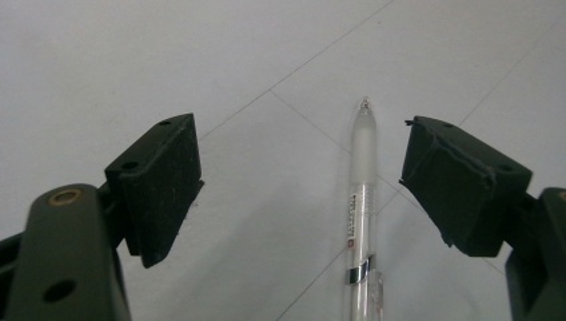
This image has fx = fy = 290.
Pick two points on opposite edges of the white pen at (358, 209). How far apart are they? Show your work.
Real span ≈ 1.2 cm
Endpoints: (349, 209), (375, 209)
Span in the image = 375 - 349 = 26 px
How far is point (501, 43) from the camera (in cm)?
18.0
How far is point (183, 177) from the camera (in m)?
0.094
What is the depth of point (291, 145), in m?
0.155
